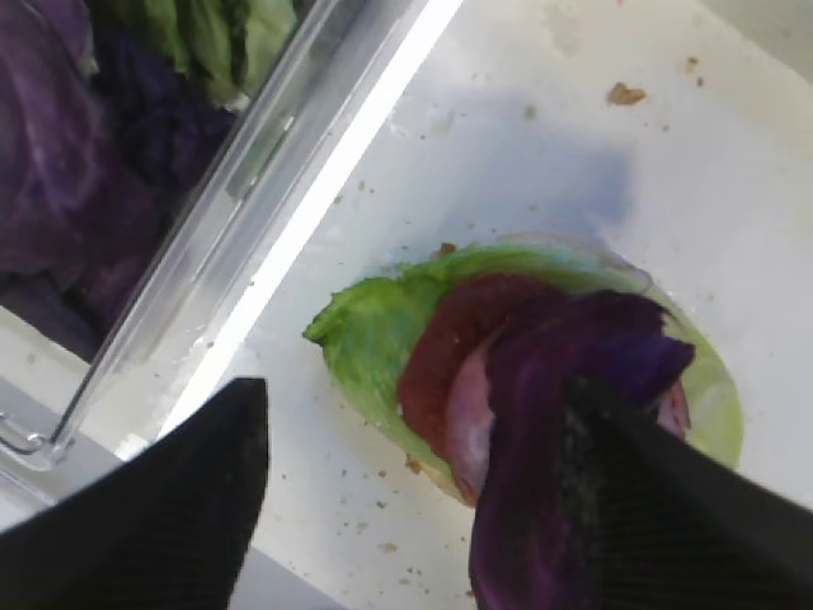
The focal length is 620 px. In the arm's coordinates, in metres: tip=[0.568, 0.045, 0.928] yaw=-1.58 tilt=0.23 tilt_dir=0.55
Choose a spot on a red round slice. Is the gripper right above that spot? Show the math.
Red round slice: at (478, 304)
Where the gripper would land: (434, 338)
Offset right in the picture ≈ 0.012 m
Offset up in the picture ≈ 0.010 m
Picture right, in the arm's axes = (cos(yaw), sin(yaw)) = (cos(-1.58), sin(-1.58)) = (-0.009, -1.000)
Picture up, in the arm's axes = (-sin(yaw), cos(yaw)) = (1.000, -0.009)
Move = offset right × picture right + offset up × picture up = 0.012 × (-0.009, -1.000) + 0.010 × (1.000, -0.009) = (0.010, -0.012) m
Target = tip + move = (0.568, 0.045) + (0.010, -0.012) = (0.578, 0.033) m
Length of the move = √(0.010² + (-0.012)²) = 0.016 m
Lined up (within 0.02 m)? 0.016 < 0.02, so yes
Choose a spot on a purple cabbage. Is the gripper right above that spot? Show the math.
Purple cabbage: at (529, 562)
Where the gripper would land: (434, 338)
Offset right in the picture ≈ 0.024 m
Offset up in the picture ≈ -0.041 m
Picture right, in the arm's axes = (cos(yaw), sin(yaw)) = (cos(-1.58), sin(-1.58)) = (-0.009, -1.000)
Picture up, in the arm's axes = (-sin(yaw), cos(yaw)) = (1.000, -0.009)
Move = offset right × picture right + offset up × picture up = 0.024 × (-0.009, -1.000) + (-0.041) × (1.000, -0.009) = (-0.041, -0.024) m
Target = tip + move = (0.568, 0.045) + (-0.041, -0.024) = (0.527, 0.021) m
Length of the move = √((-0.041)² + (-0.024)²) = 0.048 m
Lined up (within 0.02 m)? 0.048 ≥ 0.02, so no
